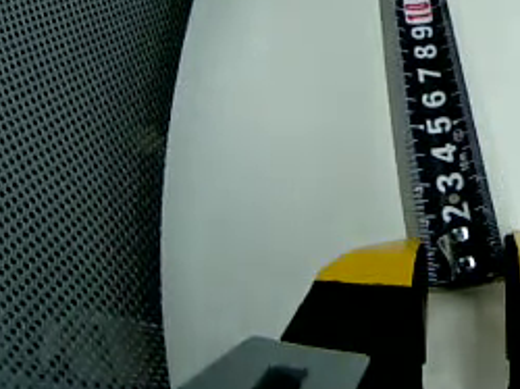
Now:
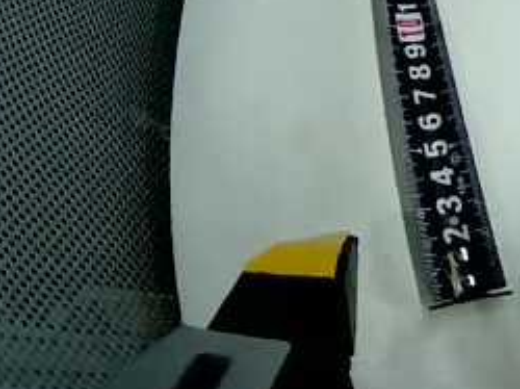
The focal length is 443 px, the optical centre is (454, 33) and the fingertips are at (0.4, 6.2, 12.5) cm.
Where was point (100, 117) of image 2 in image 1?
[101, 137]
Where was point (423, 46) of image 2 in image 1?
[436, 65]
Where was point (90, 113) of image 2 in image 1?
[91, 132]
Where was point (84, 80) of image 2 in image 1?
[83, 98]
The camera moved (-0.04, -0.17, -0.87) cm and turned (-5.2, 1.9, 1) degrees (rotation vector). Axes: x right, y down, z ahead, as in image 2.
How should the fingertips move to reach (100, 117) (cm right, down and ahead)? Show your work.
In image 1: (101, 137)
Lens distortion: too large to triangulate
Depth ≈ 15.2 cm
Right of the camera ≈ -16.1 cm
Down from the camera ≈ 3.8 cm
Offset = (right, down, depth) − fingertips = (-16.1, 3.8, 15.2) − (0.4, 6.2, 12.5) = (-16.5, -2.4, 2.7) cm
Between the fingers? no
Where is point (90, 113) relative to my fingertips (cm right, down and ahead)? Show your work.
In image 1: (91, 132)
Lens distortion: too large to triangulate
Depth ≈ 14.7 cm
Right of the camera ≈ -16.3 cm
Down from the camera ≈ 3.6 cm
Offset = (right, down, depth) − fingertips = (-16.3, 3.6, 14.7) − (0.4, 6.2, 12.5) = (-16.7, -2.6, 2.2) cm
Between the fingers? no
